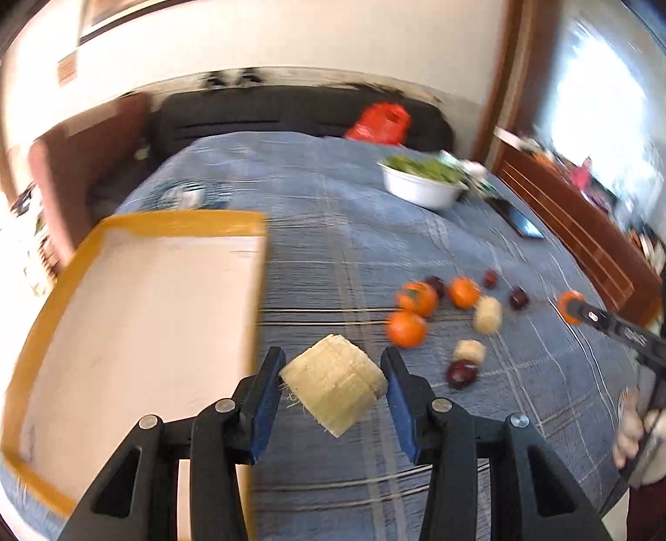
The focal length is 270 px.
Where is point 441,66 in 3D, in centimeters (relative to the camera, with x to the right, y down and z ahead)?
(72.1, -138.0, 130.4)

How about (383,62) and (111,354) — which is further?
(383,62)

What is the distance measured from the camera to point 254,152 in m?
0.541

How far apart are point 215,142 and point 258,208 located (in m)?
0.355

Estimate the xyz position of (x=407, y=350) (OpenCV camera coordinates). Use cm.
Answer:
(6.6, 7.1, 22.6)

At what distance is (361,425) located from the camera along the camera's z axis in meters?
0.170

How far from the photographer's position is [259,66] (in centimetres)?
124.9

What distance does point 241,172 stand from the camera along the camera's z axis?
1.495 ft

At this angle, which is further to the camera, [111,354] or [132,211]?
[132,211]

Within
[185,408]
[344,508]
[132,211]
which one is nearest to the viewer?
[344,508]

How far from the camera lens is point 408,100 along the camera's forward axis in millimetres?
1358

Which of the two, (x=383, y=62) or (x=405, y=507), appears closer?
(x=405, y=507)

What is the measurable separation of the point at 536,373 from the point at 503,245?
9.30 inches

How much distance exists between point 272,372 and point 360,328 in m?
0.151

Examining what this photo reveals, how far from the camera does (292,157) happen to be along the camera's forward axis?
0.547 metres

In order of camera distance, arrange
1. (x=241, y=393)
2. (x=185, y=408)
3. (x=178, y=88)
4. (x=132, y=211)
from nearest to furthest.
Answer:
1. (x=241, y=393)
2. (x=185, y=408)
3. (x=132, y=211)
4. (x=178, y=88)

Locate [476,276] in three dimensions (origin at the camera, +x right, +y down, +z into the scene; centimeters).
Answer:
(18.9, 0.6, 31.8)

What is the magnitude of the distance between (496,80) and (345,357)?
1884mm

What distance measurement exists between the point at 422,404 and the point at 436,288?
0.209m

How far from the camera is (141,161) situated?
1102mm

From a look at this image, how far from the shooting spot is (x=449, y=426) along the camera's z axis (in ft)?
0.207

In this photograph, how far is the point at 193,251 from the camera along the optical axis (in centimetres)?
28.2

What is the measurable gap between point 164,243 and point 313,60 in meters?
1.599
